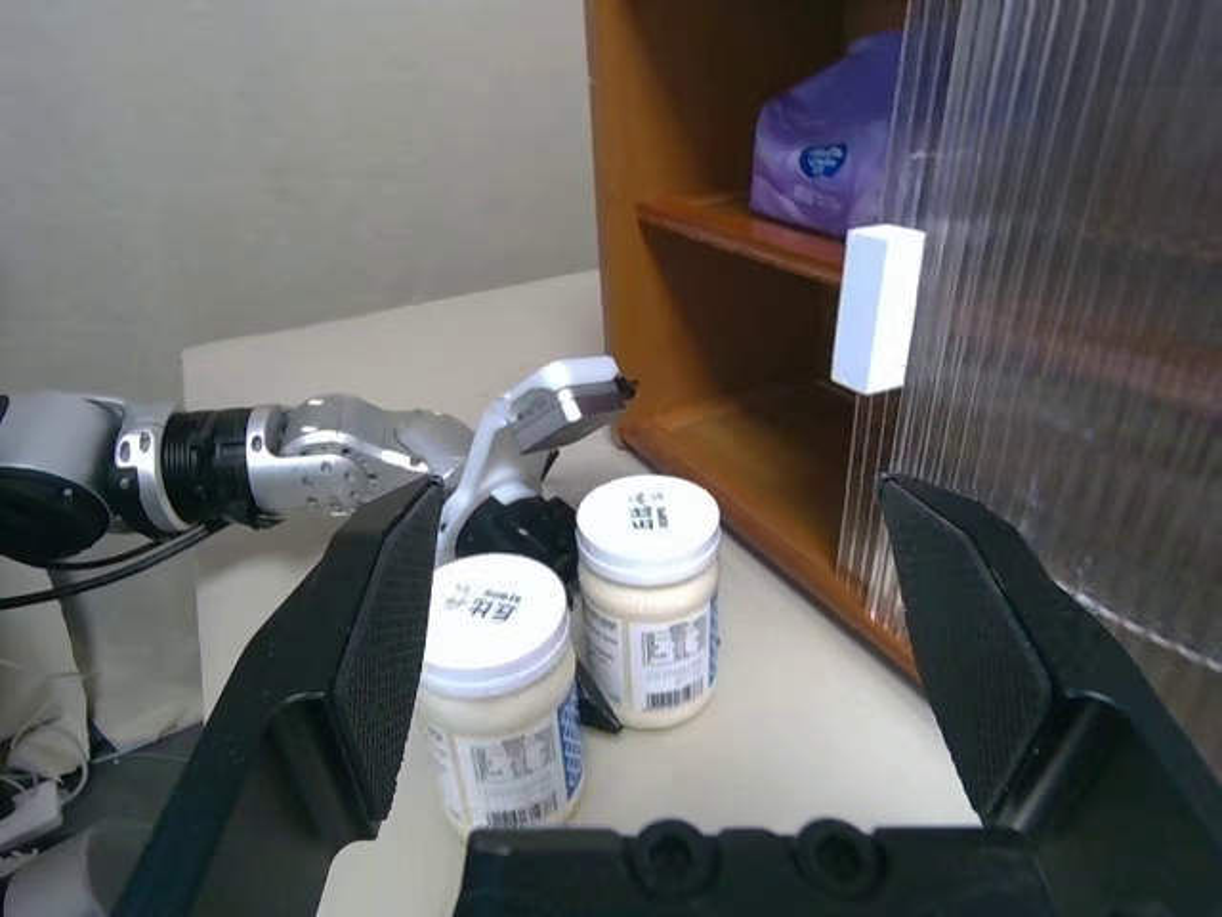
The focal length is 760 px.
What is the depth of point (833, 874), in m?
0.06
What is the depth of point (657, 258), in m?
0.45
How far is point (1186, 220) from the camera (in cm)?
18.8
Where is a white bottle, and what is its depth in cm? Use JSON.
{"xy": [646, 526], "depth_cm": 28.3}
